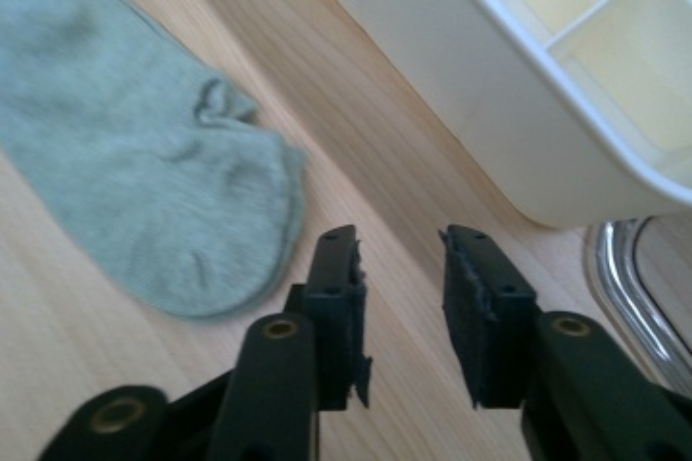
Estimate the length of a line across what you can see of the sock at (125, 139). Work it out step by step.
Real size ≈ 8.3 cm
Endpoints: (50, 212), (202, 66)
Size in the image = √((202 - 50)² + (212 - 66)²) = 211 px
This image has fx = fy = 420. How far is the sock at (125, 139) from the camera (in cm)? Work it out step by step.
Depth = focal length × real size / size in the image = 420 × 8.3 / 211 = 16.5 cm
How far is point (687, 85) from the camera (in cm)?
14.3
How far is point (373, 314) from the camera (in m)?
0.157
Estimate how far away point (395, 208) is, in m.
0.163
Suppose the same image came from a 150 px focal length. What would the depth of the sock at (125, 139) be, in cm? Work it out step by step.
Depth = focal length × real size / size in the image = 150 × 8.3 / 211 = 5.9 cm
